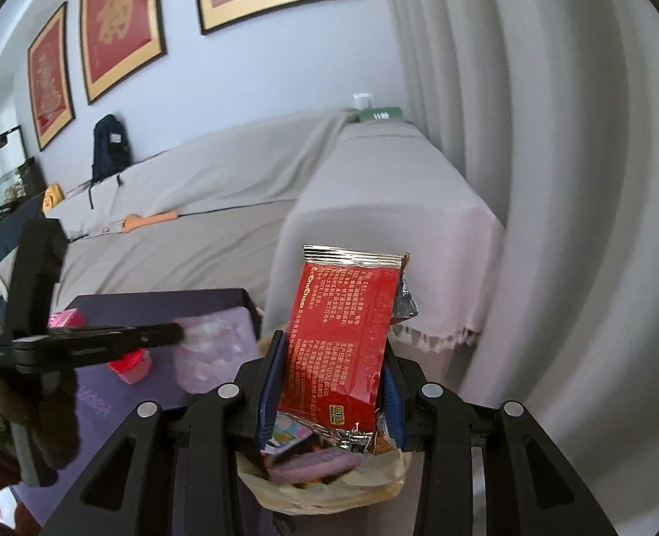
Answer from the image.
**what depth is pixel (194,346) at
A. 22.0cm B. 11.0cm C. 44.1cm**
A. 22.0cm

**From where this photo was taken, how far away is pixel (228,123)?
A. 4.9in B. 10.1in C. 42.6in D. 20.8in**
C. 42.6in

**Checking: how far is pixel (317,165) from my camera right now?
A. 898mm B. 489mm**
A. 898mm

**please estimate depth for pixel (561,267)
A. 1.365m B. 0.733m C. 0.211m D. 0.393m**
C. 0.211m

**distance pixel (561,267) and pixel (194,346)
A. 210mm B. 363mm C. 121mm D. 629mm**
B. 363mm

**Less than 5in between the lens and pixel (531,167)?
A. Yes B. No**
B. No

